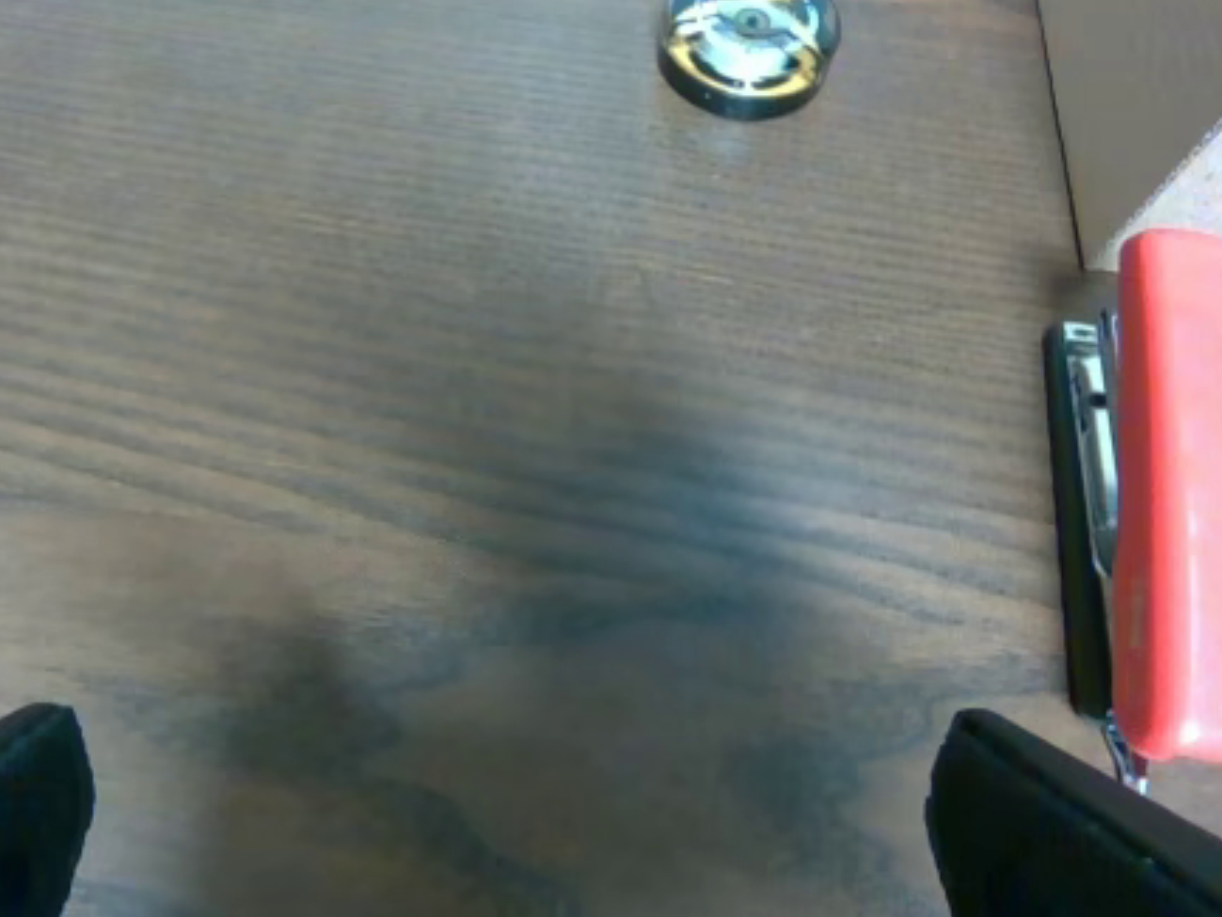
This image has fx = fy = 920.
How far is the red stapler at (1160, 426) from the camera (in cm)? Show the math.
True size ≈ 9.7 cm
Opposite edges: (1146, 234), (1186, 754)
Size in pixels = √((1186 − 1146)² + (754 − 234)²) = 522 px
Distance from the camera = focal length × true size ÷ size in pixels = 920 × 9.7 ÷ 522 = 17.1 cm
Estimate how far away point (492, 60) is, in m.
0.252
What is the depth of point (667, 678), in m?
0.176
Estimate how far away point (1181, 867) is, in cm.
6.3
